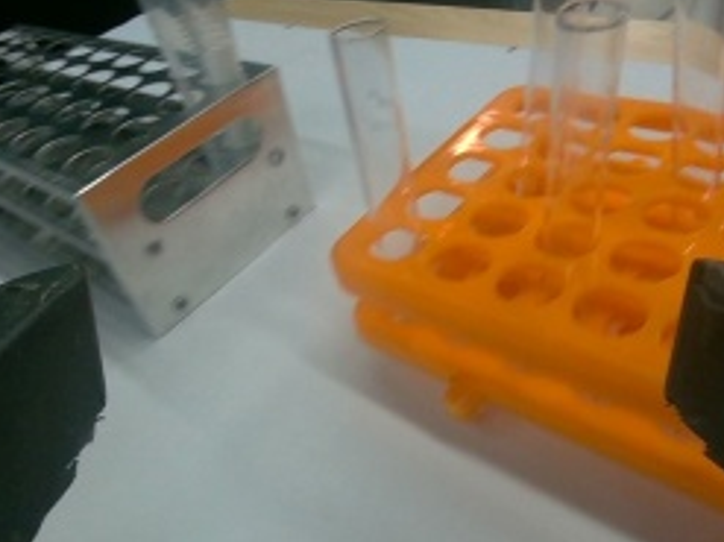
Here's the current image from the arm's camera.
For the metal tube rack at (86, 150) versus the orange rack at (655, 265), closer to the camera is the orange rack.
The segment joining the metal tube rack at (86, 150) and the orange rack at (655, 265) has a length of two hundred two millimetres.
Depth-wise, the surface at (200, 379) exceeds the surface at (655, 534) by seventy-four millimetres.
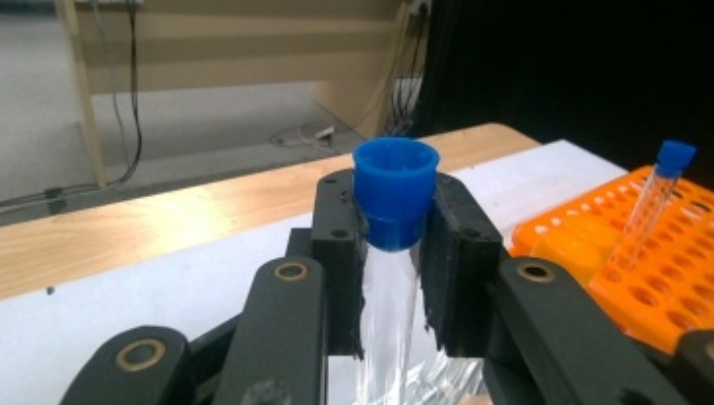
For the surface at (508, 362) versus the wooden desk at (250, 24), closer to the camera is the surface at (508, 362).
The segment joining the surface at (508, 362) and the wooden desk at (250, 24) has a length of one thousand five hundred fifty-two millimetres.
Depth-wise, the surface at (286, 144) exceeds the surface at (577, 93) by seven hundred thirty-three millimetres.
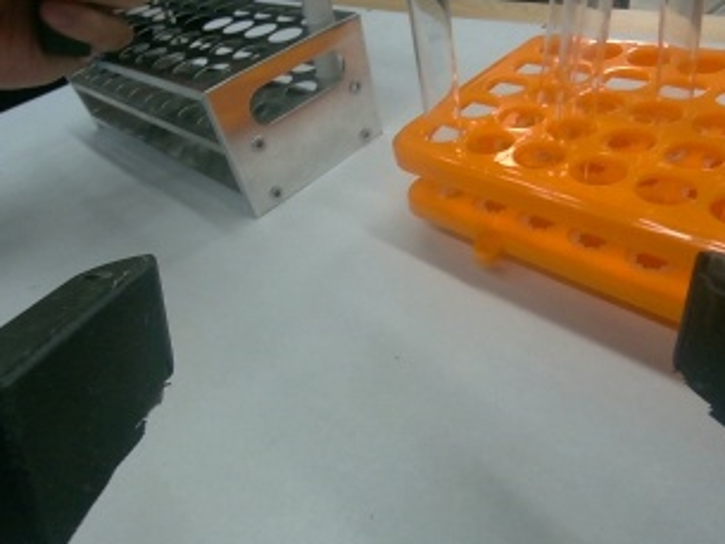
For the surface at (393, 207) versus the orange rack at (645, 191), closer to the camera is the orange rack at (645, 191).
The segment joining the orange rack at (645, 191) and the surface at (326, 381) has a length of one hundred thirty millimetres.
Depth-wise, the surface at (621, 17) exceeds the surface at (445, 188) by two hundred six millimetres.
